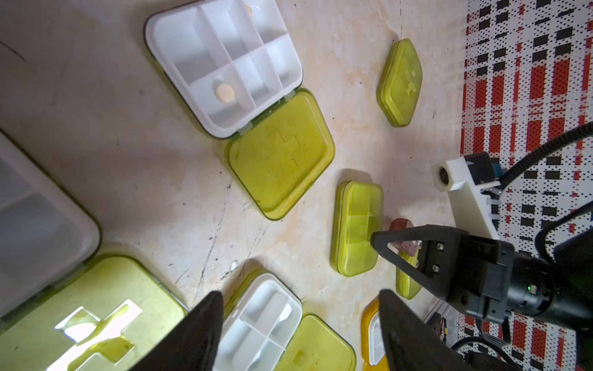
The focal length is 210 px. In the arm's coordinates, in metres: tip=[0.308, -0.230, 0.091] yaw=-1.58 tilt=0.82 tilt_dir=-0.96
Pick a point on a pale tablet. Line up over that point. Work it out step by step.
Pale tablet: pixel (225, 93)
Where the gripper would land: (228, 253)
Gap right in the picture ≈ -0.006 m
Gap up in the picture ≈ 0.105 m
Picture right, in the arm's axes = (cos(yaw), sin(yaw)) = (cos(-1.58), sin(-1.58)) = (-0.009, -1.000)
Picture up, in the arm's axes = (-sin(yaw), cos(yaw)) = (1.000, -0.009)
Move = gap right · picture right + gap up · picture up = -0.006 · (-0.009, -1.000) + 0.105 · (1.000, -0.009) = (0.105, 0.005) m
Target = tip + move = (0.308, -0.230) + (0.105, 0.005) = (0.413, -0.225) m
Distance to move = √(0.105² + 0.005²) = 0.105 m
Lined up before moving (within 0.02 m)? 0.105 ≥ 0.02, so no
